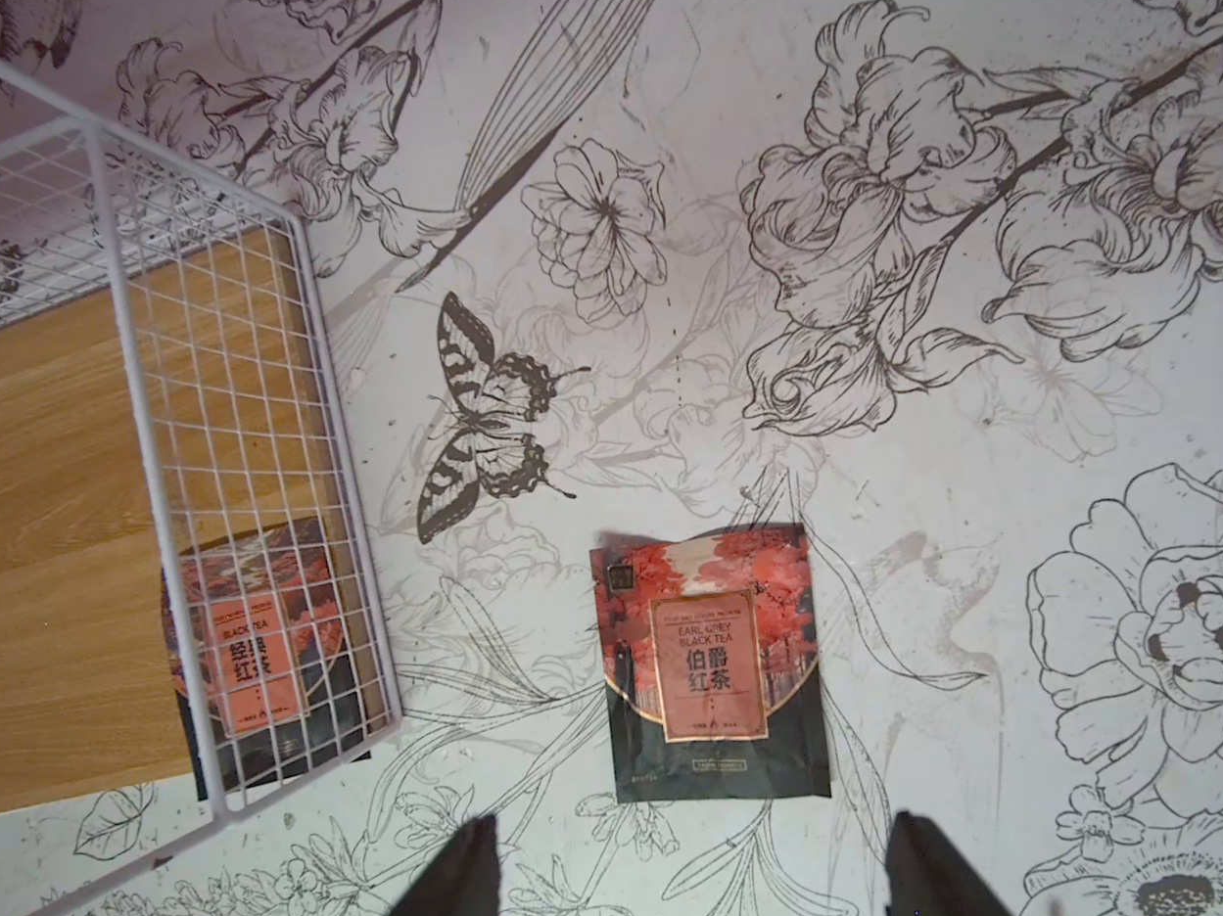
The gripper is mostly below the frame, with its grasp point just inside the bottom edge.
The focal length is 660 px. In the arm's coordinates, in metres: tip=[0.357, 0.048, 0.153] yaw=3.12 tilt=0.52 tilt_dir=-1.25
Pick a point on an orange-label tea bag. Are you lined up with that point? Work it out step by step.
Orange-label tea bag: pixel (256, 681)
Where the gripper would land: (774, 649)
Error right in the picture ≈ -0.197 m
Error up in the picture ≈ -0.017 m
Picture right, in the arm's axes = (cos(yaw), sin(yaw)) = (cos(3.12), sin(3.12)) = (-1.000, 0.022)
Picture up, in the arm's axes = (-sin(yaw), cos(yaw)) = (-0.022, -1.000)
Move = error right × picture right + error up × picture up = -0.197 × (-1.000, 0.022) + (-0.017) × (-0.022, -1.000) = (0.197, 0.013) m
Target = tip + move = (0.357, 0.048) + (0.197, 0.013) = (0.554, 0.061) m
Length of the move = √(0.197² + 0.013²) = 0.197 m
Lined up (within 0.02 m)? 0.197 ≥ 0.02, so no
